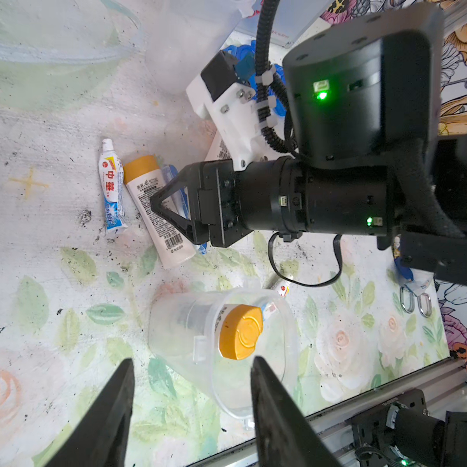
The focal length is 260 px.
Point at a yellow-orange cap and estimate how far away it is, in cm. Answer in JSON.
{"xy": [241, 331], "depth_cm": 19.3}
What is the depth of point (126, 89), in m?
0.33
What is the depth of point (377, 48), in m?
0.12
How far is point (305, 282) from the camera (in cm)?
40.3
